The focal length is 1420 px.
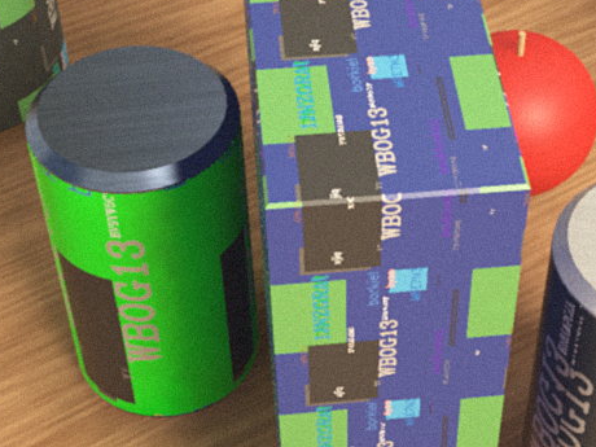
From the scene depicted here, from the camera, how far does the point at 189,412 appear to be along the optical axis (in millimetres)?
507

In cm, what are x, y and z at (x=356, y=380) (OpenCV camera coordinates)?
(1.5, 3.9, 35.7)

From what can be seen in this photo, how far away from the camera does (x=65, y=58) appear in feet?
2.054

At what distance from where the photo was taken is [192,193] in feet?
1.417

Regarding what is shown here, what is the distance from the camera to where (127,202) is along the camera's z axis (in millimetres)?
426

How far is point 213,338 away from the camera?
484 mm

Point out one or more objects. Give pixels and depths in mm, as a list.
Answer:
- can (149,226): 434 mm

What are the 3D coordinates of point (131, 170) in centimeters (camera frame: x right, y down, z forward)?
(-4.9, -1.6, 42.4)

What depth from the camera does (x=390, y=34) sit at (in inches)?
13.66

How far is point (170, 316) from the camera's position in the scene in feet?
1.531

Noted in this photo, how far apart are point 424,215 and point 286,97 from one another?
4.5 cm

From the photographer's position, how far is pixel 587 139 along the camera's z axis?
0.550m
